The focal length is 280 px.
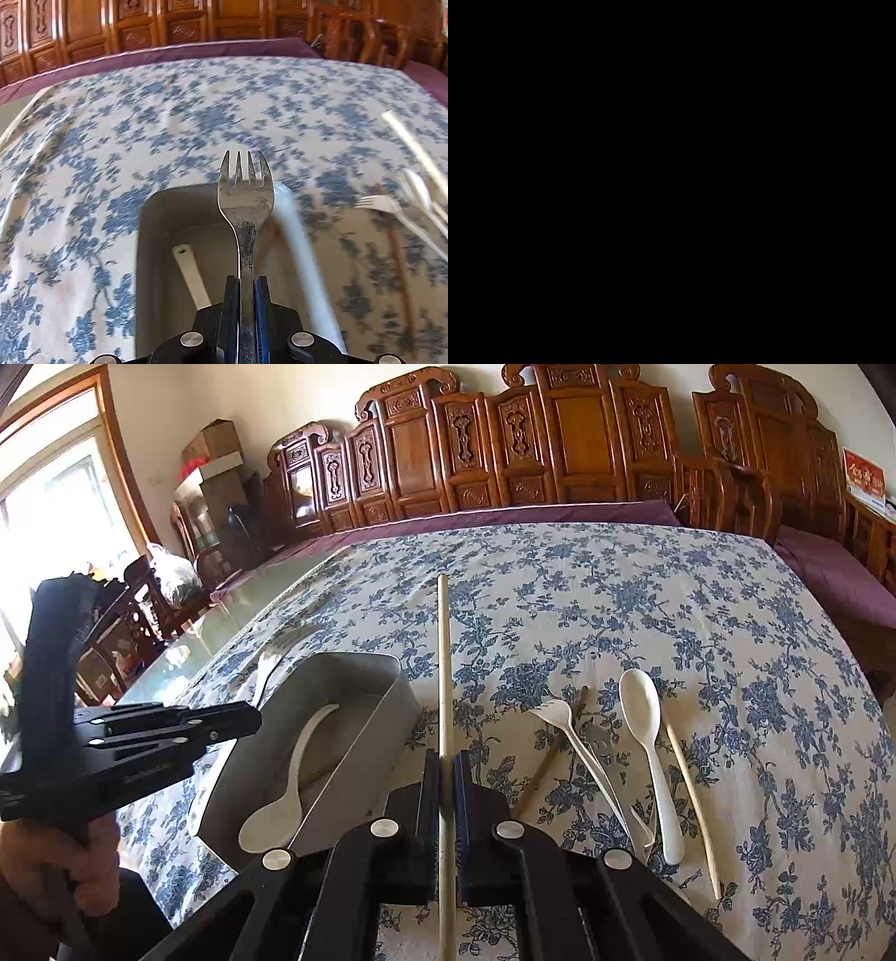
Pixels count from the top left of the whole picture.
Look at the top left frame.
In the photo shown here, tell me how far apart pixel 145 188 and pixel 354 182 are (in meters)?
0.24

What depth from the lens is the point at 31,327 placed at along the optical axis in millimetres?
187

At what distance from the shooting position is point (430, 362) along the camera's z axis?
0.499 ft

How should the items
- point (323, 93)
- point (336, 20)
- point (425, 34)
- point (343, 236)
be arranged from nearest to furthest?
1. point (343, 236)
2. point (323, 93)
3. point (336, 20)
4. point (425, 34)

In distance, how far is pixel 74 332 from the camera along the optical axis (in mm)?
189

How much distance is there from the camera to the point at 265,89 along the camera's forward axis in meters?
0.50

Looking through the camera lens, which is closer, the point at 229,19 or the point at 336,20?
the point at 336,20

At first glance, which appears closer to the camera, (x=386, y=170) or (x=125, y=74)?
(x=386, y=170)

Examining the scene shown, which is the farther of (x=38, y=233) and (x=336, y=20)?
(x=336, y=20)

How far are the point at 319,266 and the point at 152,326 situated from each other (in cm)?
15.2

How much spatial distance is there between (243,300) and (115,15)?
4.471ft

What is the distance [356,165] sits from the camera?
1.105ft

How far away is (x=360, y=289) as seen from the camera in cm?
21.3

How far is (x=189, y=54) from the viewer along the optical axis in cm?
101.9

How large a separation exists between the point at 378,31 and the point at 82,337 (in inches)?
37.14

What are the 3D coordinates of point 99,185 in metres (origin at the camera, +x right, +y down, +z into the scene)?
(-0.152, 0.001, 0.319)

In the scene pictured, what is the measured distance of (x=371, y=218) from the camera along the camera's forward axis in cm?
27.1

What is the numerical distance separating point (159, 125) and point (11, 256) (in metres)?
0.27

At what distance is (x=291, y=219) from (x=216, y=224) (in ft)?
0.25

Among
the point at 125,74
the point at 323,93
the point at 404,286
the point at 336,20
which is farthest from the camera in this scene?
the point at 336,20

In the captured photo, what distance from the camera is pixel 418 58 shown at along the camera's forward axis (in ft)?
3.87

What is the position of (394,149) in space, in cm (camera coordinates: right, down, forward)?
(25.5, -5.7, 36.8)

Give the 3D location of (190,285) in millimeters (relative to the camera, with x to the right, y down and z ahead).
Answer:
(-26, 77, 201)
